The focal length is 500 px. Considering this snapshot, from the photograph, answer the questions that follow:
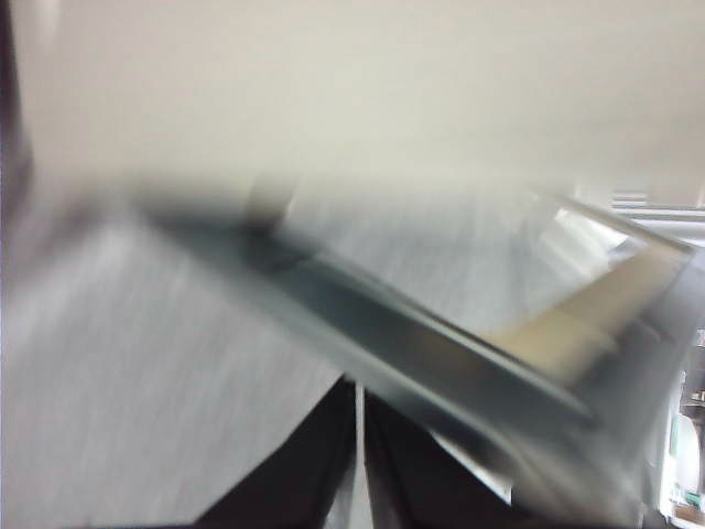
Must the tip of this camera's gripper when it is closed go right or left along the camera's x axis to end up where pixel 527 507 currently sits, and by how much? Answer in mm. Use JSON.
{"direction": "right", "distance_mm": 46}

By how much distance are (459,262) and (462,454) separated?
1.015ft

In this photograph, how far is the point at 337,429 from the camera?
9.1cm

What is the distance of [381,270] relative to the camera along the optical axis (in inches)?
14.66

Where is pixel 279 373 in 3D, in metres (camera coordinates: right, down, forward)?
(-0.045, 0.059, 0.275)

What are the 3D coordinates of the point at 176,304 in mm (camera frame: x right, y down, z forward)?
(-82, 18, 222)

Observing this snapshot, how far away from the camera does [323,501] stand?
7.2 cm

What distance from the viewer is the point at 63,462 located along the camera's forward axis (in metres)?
0.191

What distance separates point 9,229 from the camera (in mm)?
170

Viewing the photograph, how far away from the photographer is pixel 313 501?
70mm

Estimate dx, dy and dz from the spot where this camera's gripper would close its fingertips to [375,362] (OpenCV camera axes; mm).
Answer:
(4, 4, 50)

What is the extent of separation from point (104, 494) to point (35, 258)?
100 mm

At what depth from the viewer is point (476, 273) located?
47.5cm

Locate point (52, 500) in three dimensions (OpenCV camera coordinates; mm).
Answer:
(-117, 89, 189)

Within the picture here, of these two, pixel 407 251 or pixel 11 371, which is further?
pixel 407 251

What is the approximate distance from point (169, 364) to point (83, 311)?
4.5 centimetres

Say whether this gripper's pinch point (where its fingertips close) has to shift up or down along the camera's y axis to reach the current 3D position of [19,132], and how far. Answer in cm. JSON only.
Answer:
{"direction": "up", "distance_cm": 7.4}

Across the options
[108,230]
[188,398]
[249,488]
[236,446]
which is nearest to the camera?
[249,488]

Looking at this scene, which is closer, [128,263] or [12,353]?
[12,353]

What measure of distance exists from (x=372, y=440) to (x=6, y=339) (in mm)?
148

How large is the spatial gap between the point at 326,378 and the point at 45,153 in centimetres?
19.3

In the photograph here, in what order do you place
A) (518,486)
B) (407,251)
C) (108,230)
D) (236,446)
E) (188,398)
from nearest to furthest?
(518,486) → (108,230) → (188,398) → (236,446) → (407,251)

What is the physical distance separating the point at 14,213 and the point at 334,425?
0.145m

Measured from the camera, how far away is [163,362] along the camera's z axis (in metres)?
0.220

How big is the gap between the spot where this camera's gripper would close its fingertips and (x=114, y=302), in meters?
0.127

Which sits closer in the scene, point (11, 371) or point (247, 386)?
point (11, 371)

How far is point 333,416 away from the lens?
0.314 feet
